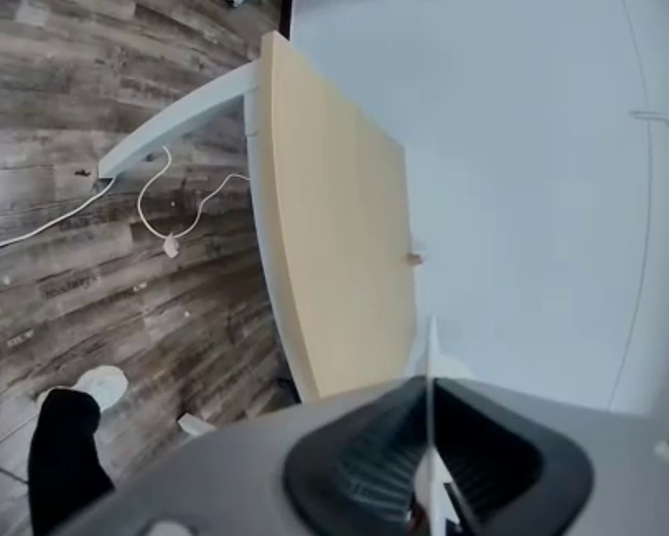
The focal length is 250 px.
- Is the camera more than 70 centimetres away from the table at (x=328, y=235)?
- No.
- Point (x=371, y=108) — depth? A rough figure will do. Say it as you would aloud.
- One hundred nineteen centimetres.
- What depth would a depth sensor at the camera report for point (x=338, y=37)? A rough figure will do. Say it as you would aloud.
- One hundred sixteen centimetres.
